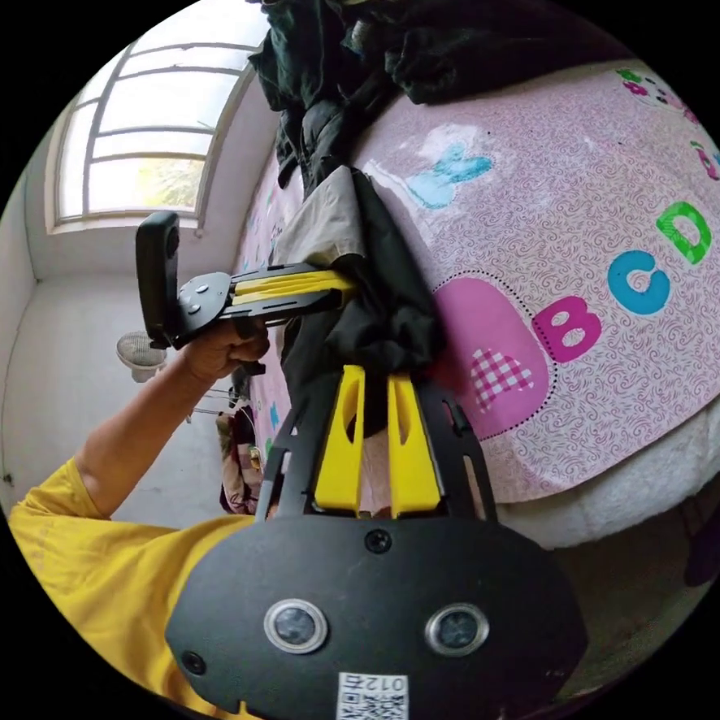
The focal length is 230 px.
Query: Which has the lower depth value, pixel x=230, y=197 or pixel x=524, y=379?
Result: That would be pixel x=524, y=379.
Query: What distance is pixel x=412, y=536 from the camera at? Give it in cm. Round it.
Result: Its depth is about 4 cm.
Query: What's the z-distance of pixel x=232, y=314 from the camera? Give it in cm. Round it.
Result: 16 cm, roughly.
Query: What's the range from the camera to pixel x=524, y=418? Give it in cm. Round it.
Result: Approximately 11 cm.
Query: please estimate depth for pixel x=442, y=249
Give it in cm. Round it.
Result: It's about 16 cm away.
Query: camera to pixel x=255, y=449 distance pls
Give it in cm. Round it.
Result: Roughly 81 cm.
